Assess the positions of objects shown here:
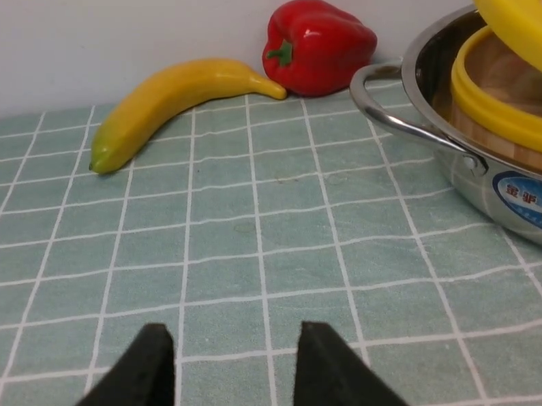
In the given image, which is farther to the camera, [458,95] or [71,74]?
[71,74]

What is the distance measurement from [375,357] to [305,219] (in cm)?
11.1

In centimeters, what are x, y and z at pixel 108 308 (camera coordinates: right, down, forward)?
(-8.8, 5.8, 32.8)

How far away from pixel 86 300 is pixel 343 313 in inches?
5.52

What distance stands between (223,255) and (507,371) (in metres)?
0.158

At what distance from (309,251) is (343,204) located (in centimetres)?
4.8

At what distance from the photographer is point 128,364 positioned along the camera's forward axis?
9.4 cm

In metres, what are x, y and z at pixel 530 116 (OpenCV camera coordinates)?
(0.121, -0.040, 0.301)

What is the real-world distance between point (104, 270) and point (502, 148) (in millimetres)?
225

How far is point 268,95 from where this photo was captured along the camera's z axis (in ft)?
1.663

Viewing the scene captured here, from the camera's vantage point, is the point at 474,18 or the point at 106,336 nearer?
the point at 106,336

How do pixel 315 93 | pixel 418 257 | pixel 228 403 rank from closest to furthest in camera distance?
pixel 228 403 → pixel 418 257 → pixel 315 93

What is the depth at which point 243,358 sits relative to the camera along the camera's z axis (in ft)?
0.961

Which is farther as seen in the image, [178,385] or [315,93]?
[315,93]

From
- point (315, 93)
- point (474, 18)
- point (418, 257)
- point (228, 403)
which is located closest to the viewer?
point (228, 403)

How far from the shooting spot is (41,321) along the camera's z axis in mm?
323

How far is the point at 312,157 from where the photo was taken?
0.430 meters

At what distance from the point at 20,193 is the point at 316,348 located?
1.242 feet

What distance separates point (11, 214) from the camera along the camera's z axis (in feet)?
1.341

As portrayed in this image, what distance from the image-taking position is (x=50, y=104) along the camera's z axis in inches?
21.14

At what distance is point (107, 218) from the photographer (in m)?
0.395

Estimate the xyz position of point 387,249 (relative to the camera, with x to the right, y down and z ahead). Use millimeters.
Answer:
(64, 26, 346)

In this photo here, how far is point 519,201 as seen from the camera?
30.8 cm
